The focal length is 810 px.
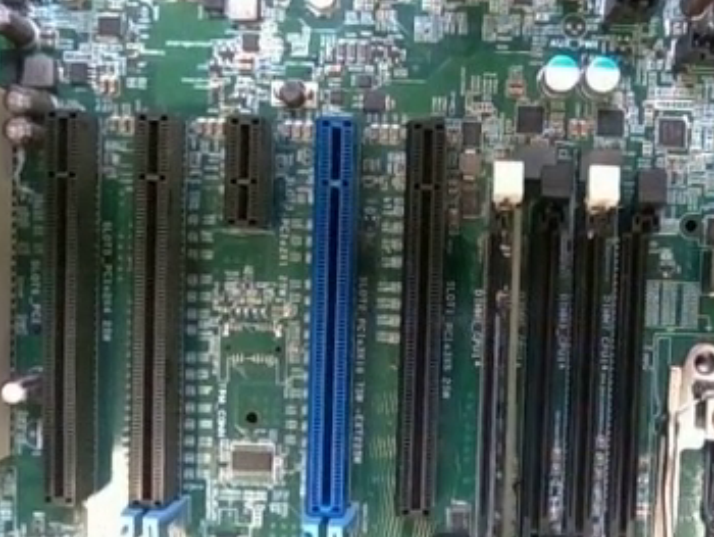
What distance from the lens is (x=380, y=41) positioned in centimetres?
19.2

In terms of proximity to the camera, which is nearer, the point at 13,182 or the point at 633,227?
the point at 633,227

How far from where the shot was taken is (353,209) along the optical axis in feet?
0.612

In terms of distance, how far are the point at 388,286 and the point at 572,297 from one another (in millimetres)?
43

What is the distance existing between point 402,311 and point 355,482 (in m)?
0.043

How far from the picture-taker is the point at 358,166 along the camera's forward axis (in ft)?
0.624

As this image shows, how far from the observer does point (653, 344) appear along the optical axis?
0.183 meters

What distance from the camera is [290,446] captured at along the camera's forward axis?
19.3 cm

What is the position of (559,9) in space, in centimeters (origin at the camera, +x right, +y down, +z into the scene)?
(4.8, -6.1, 18.7)

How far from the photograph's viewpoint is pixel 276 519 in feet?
0.633

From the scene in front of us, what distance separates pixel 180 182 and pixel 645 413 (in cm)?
12.2

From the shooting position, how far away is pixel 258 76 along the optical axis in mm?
195

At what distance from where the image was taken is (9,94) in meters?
0.189

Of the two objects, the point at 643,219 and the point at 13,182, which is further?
the point at 13,182

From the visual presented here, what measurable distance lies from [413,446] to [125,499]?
0.233ft

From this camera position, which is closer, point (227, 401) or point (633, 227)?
point (633, 227)

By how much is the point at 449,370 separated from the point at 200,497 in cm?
6.7

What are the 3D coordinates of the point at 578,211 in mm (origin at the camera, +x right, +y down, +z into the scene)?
(51, -13, 181)

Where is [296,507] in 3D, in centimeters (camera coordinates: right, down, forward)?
(-1.4, 5.7, 19.2)

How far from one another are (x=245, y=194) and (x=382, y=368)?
0.051 m

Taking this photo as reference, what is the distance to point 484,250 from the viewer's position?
188 millimetres
